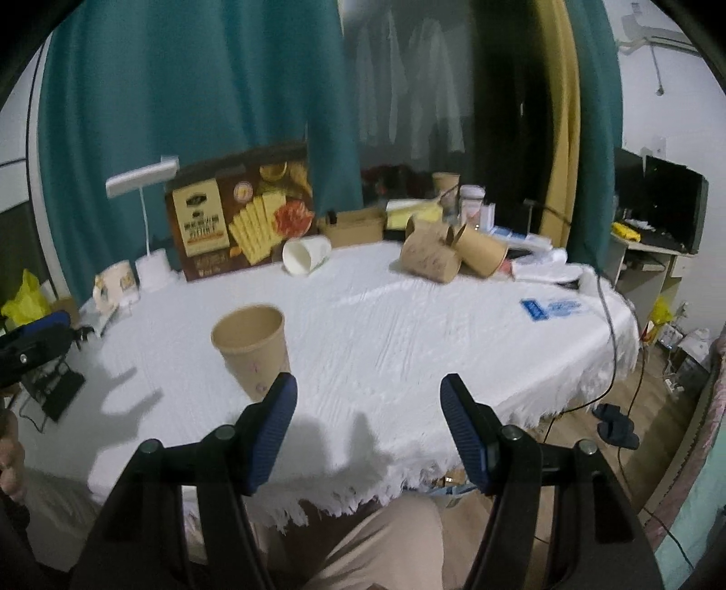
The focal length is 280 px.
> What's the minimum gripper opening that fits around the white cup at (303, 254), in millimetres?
68
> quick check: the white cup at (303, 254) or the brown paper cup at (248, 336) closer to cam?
brown paper cup
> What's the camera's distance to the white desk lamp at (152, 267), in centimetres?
52.5
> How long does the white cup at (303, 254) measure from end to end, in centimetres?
9.7
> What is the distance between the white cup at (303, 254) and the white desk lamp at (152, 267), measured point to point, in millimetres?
403
